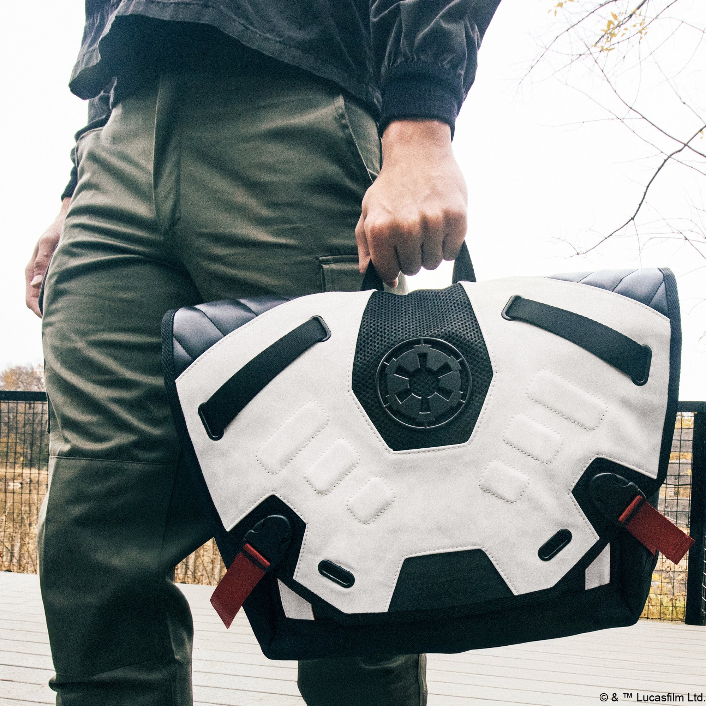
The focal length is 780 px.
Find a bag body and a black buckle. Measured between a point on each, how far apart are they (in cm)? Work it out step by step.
Bag body: at (434, 456), depth ≈ 73.2 cm
Black buckle: at (269, 539), depth ≈ 72.9 cm
Offset in the image plane ≈ 17.2 cm
Depth offset = 73.2 - 72.9 = 0.3 cm
Straight-line distance = √(offset in the image plane² + depth offset²) = √(17.2² + 0.3²) = 17.2 cm
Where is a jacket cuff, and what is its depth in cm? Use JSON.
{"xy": [420, 94], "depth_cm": 78.9}
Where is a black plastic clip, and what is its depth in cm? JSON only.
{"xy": [614, 495], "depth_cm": 72.4}
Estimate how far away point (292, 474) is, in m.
0.737
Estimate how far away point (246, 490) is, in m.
0.740
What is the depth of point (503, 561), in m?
0.727
